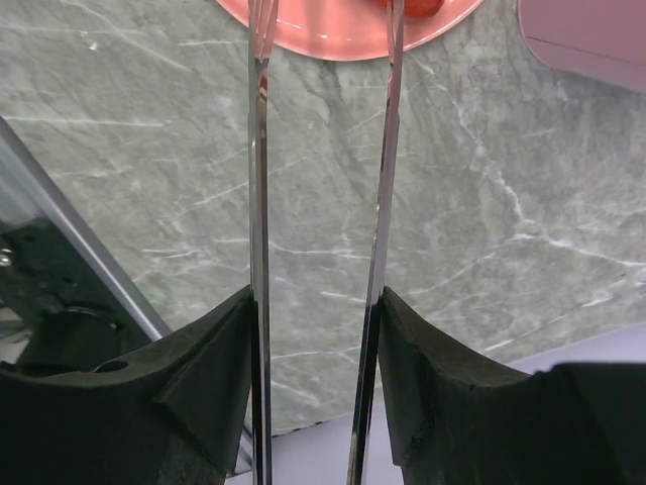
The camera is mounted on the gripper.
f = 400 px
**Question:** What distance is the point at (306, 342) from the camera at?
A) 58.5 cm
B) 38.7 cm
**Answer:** B) 38.7 cm

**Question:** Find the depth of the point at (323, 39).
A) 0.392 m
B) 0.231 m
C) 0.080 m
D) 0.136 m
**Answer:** B) 0.231 m

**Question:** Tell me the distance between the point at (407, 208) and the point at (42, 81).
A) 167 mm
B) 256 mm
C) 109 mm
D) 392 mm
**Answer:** B) 256 mm

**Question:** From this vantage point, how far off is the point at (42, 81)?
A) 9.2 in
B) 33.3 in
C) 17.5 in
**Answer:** A) 9.2 in

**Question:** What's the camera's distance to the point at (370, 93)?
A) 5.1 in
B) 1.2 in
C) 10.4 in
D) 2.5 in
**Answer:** C) 10.4 in

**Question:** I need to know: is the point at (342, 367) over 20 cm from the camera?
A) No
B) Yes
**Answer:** B) Yes

